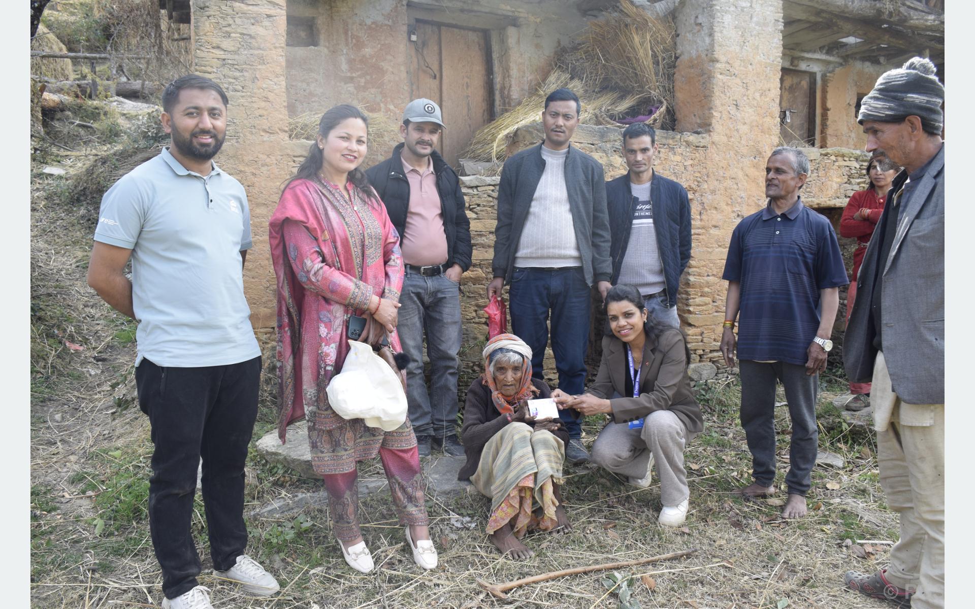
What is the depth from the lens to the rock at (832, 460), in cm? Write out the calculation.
Edge pixels: (816, 456), (845, 463)
Physical size parallel to the image plane: about 19.3 cm
Size in the image = sqrt((845 - 816)^2 + (463 - 456)^2) = 30 px
Focal length: about 630 px
Depth = focal length * physical size / size in the image = 630 * 19.3 / 30 = 405.3 cm
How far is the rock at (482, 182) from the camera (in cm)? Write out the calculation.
Edge pixels: (459, 181), (499, 181)
Physical size parallel to the image plane: about 31.5 cm
Size in the image = 499 - 459 = 40 px
Depth = focal length * physical size / size in the image = 630 * 31.5 / 40 = 496.1 cm
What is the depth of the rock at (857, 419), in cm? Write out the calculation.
Edge pixels: (842, 418), (872, 418)
Physical size parallel to the image plane: about 22.0 cm
Size in the image = 872 - 842 = 30 px
Depth = focal length * physical size / size in the image = 630 * 22.0 / 30 = 462.0 cm
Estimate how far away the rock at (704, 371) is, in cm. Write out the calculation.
Edge pixels: (687, 372), (717, 370)
Physical size parallel to the image plane: about 27.1 cm
Size in the image = sqrt((717 - 687)^2 + (372 - 370)^2) = 30 px
Depth = focal length * physical size / size in the image = 630 * 27.1 / 30 = 569.1 cm
